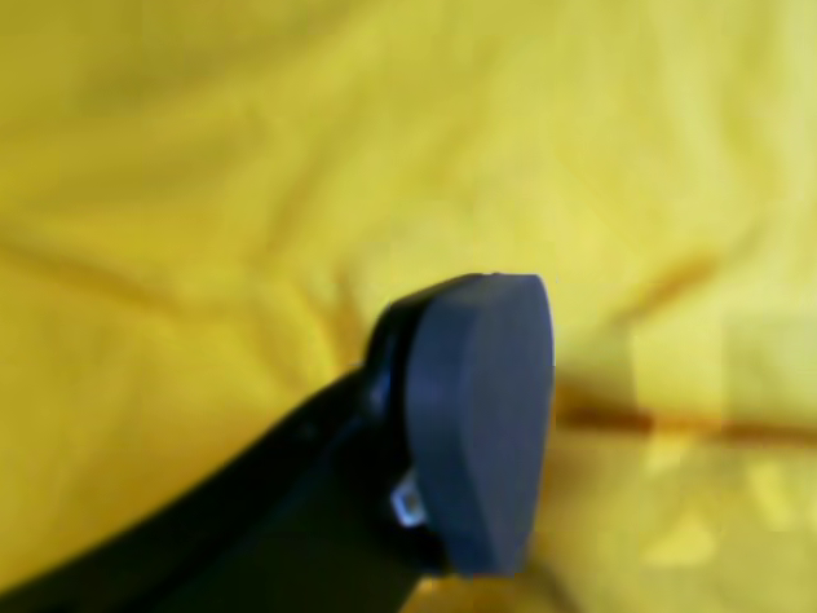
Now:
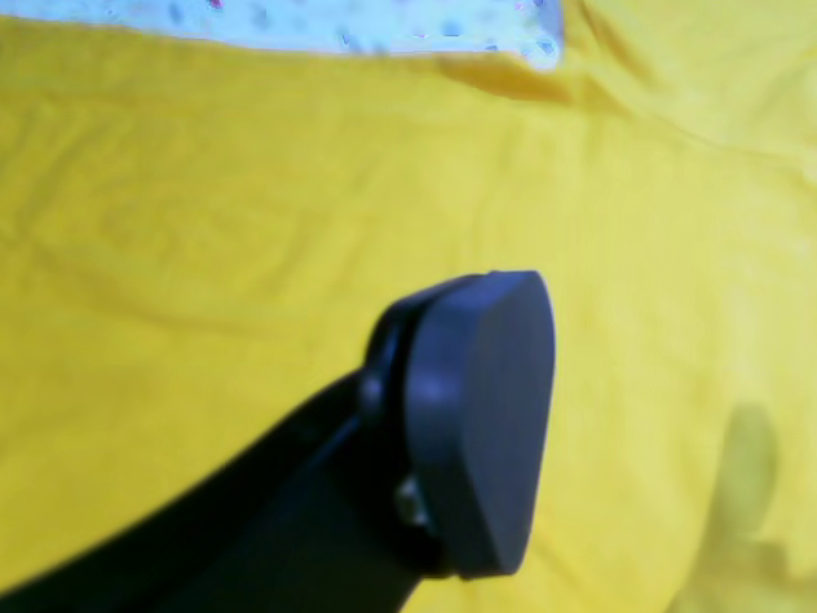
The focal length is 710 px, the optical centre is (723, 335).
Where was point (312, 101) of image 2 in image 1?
[107, 347]
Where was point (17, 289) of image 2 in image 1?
out of view
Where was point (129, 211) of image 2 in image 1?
out of view
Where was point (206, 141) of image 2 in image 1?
out of view
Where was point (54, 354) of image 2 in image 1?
out of view
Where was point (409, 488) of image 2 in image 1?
on the gripper
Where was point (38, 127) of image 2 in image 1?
out of view
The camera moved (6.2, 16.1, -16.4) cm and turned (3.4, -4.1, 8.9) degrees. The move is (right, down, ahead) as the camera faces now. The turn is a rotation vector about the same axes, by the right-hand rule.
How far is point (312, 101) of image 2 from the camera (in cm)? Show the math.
In image 1: (107, 347)
Lens distortion: small
With the camera's turn undone = (107, 347) rotated by (-3.4, 4.1, -8.9) degrees = (199, 474)
Parallax in y = 474 − 101 = 373 px
Pixels from centre = 474 − 335 = 139 px
Depth = (focal length × move down − pixels from centre × move ahead) / parallax = (710 × 16.1 − 139 × (-16.4)) / 373 = (11431 − (-2279.6)) / 373 = 13710.6 / 373 = 36.8 cm
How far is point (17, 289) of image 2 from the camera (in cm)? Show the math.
In image 1: out of view, so can't triangulate
Depth ≈ 32.3 cm
